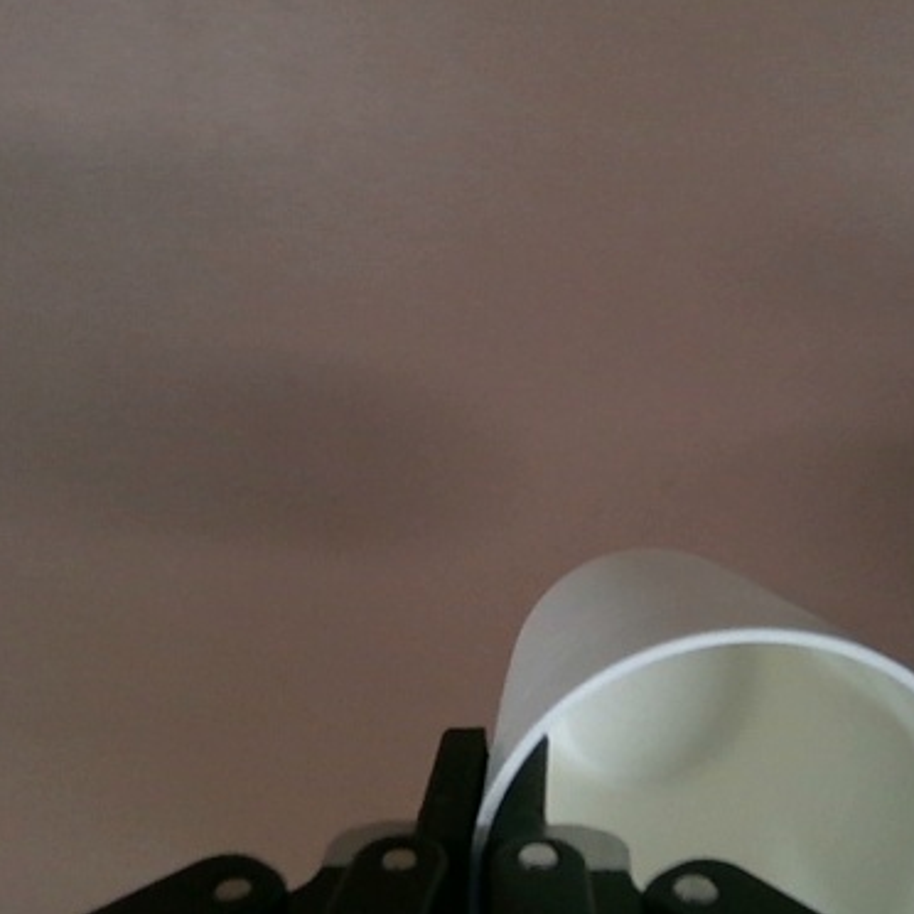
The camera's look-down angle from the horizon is 70°.
